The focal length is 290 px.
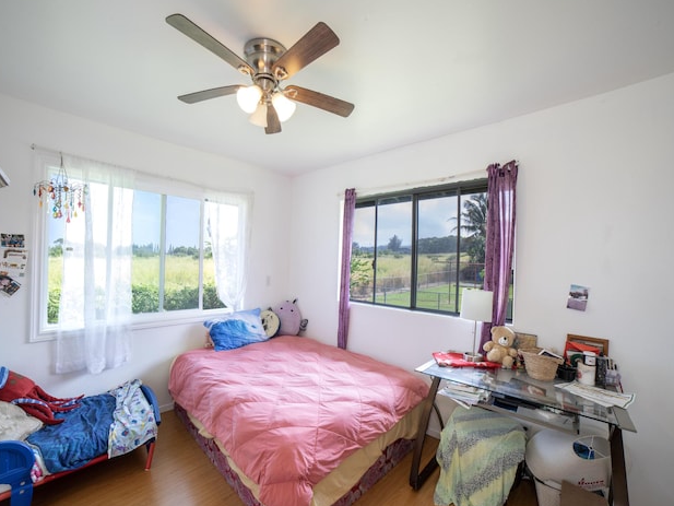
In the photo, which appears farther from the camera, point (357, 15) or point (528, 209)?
point (528, 209)

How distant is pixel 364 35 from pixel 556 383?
2283 mm

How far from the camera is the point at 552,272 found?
207 centimetres

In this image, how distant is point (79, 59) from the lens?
170cm

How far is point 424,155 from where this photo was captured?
2728 millimetres

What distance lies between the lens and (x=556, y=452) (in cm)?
171

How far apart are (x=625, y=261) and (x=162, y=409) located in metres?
3.89

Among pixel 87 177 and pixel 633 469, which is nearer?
pixel 633 469

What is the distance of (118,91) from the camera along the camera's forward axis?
200 centimetres

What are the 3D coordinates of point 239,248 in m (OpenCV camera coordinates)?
(-1.12, -0.05, 3.36)

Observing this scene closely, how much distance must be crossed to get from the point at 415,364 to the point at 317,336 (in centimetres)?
131

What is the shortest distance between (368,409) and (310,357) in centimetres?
100

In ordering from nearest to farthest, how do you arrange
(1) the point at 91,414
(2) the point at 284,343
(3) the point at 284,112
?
(3) the point at 284,112 < (1) the point at 91,414 < (2) the point at 284,343

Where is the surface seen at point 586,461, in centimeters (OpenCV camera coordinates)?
(138, 115, 162)

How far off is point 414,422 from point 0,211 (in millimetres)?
3397

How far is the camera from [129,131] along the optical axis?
264 centimetres

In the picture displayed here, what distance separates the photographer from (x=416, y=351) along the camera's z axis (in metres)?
2.65

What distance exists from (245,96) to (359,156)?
6.02 feet

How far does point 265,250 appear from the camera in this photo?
12.1 feet

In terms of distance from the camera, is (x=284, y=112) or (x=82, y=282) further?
(x=82, y=282)

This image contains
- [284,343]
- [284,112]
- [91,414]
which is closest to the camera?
[284,112]

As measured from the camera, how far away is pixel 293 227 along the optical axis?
155 inches

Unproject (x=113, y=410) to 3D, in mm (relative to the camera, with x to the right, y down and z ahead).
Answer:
(-1673, 1175, 2155)
